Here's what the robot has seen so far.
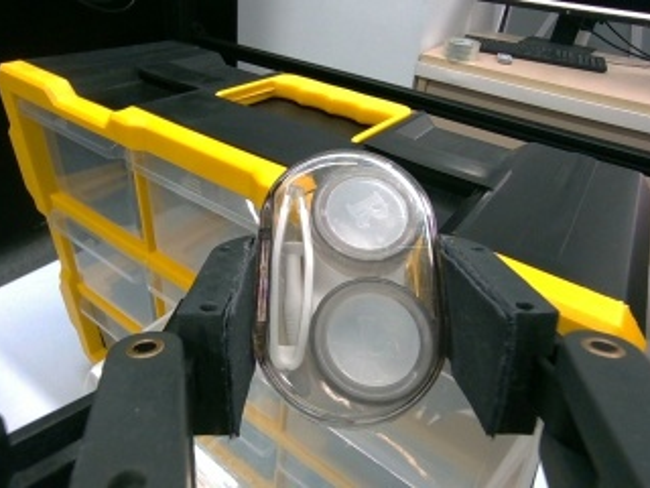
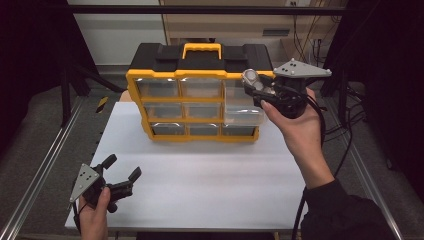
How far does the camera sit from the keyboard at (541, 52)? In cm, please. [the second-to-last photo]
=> 136.7cm
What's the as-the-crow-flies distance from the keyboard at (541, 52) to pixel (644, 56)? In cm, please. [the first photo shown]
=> 36.8cm
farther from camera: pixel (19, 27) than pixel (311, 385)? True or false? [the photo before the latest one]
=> True
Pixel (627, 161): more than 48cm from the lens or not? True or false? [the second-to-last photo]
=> True
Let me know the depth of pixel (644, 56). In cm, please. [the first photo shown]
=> 143.8cm
